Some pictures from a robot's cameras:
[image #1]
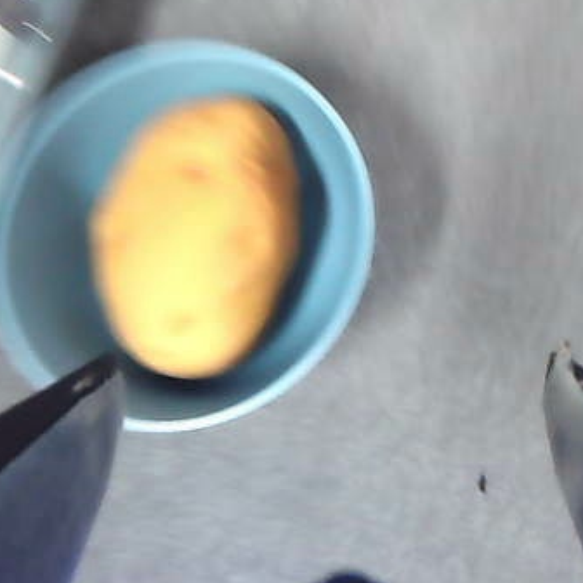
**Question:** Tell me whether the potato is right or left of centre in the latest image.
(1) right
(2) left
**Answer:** (2)

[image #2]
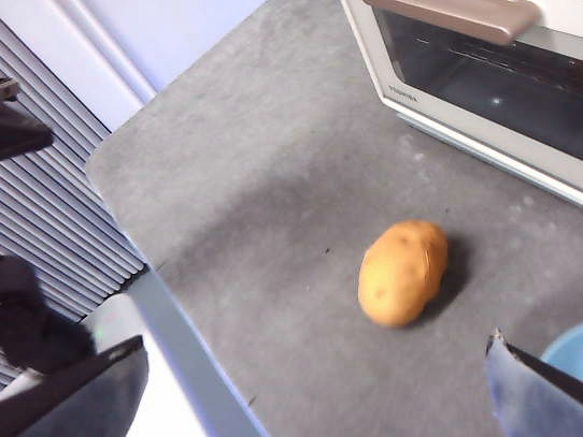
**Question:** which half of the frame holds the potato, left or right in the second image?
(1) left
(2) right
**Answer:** (2)

